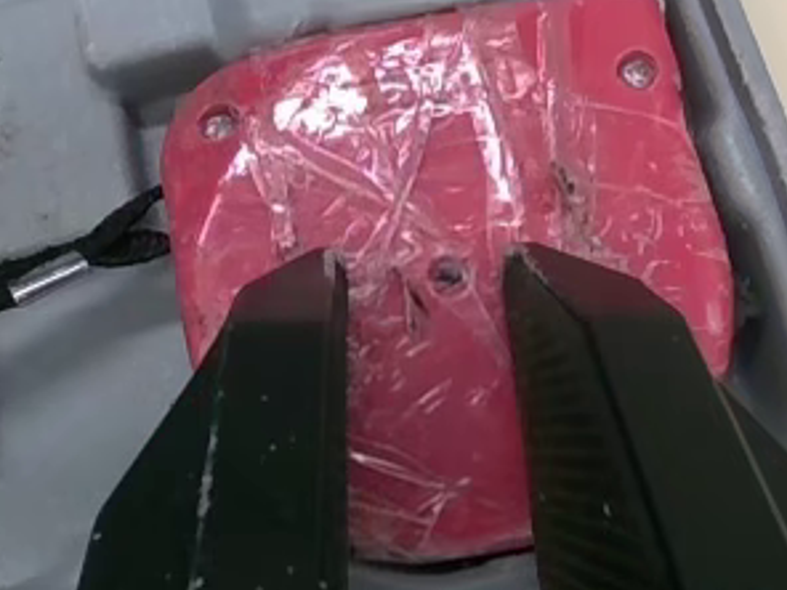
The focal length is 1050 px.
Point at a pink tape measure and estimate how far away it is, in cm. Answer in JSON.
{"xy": [455, 195], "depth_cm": 10.9}
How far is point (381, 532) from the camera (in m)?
0.10
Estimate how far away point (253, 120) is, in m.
0.11
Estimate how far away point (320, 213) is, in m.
0.11
